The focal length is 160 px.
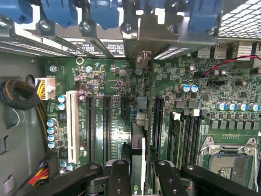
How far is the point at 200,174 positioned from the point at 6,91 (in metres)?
0.153

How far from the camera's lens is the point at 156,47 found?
0.102 m

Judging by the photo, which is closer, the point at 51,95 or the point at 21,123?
the point at 21,123

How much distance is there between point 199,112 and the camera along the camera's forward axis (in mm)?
180

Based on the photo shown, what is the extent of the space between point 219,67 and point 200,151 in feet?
0.350

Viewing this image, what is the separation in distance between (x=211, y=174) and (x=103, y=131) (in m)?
0.135

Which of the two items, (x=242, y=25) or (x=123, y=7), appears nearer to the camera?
(x=123, y=7)

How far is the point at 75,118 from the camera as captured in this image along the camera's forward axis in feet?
0.618

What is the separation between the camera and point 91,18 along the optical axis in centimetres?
6.8

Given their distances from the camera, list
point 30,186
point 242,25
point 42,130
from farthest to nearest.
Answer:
point 42,130 > point 30,186 > point 242,25

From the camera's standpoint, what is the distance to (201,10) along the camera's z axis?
2.56 inches

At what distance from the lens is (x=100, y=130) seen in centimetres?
19.9

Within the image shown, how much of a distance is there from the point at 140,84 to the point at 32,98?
0.372ft

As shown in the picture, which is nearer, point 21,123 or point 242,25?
point 242,25

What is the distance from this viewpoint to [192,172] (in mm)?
94

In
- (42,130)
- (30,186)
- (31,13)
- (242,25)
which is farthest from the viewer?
(42,130)

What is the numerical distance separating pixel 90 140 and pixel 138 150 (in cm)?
8.7

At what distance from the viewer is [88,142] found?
0.200m

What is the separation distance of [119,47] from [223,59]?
131 mm

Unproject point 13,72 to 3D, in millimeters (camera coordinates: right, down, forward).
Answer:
(-107, -25, 146)

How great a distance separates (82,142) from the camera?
0.653 feet

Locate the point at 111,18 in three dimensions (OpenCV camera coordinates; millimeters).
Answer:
(-8, -35, 69)

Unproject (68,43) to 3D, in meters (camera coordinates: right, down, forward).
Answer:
(-0.039, -0.035, 0.101)
